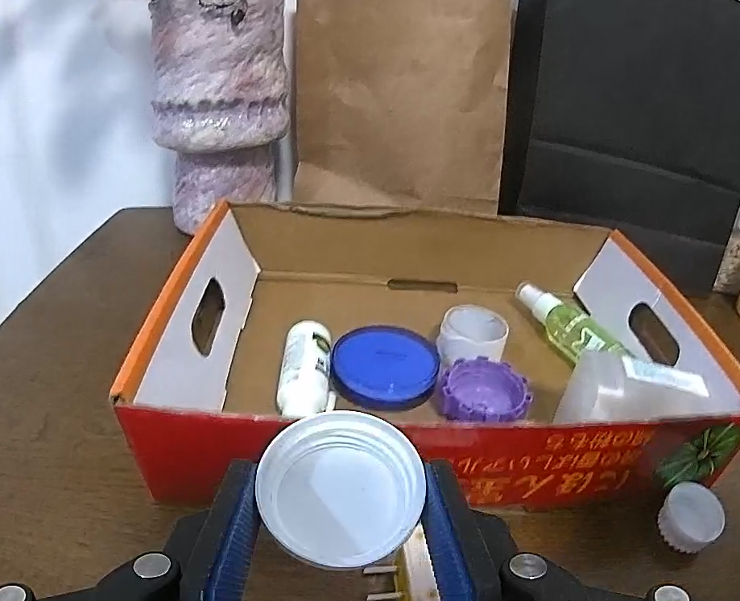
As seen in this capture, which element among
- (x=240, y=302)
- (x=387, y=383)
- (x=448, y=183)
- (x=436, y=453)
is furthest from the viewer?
(x=448, y=183)

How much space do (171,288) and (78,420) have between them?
10.2 cm

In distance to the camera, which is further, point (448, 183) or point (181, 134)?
point (448, 183)

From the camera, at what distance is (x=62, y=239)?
581mm

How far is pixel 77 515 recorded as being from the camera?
0.197m

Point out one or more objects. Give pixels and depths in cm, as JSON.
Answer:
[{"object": "green spray bottle", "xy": [572, 332], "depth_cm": 32.6}, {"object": "black bag", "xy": [633, 99], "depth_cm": 37.4}, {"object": "white cup", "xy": [473, 332], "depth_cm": 32.6}, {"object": "blue lid", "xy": [385, 366], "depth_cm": 29.1}, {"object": "red cardboard box", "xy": [557, 466], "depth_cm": 20.2}, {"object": "white bottle", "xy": [304, 368], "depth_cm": 26.5}]

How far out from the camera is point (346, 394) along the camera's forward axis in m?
0.284

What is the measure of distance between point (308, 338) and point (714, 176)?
1.378 feet

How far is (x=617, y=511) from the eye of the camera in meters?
0.226

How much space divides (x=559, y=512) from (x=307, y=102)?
0.407 meters

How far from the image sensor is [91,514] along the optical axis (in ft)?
0.653

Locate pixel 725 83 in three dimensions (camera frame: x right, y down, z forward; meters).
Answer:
(0.339, -0.213, 0.348)

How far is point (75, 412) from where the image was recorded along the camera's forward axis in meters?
0.256

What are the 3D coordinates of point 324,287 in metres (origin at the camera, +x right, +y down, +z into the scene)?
(-0.036, -0.010, 0.393)

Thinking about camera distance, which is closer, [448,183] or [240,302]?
[240,302]

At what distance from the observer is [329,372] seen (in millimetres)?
277

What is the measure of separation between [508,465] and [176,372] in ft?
0.528

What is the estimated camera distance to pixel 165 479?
20.1cm
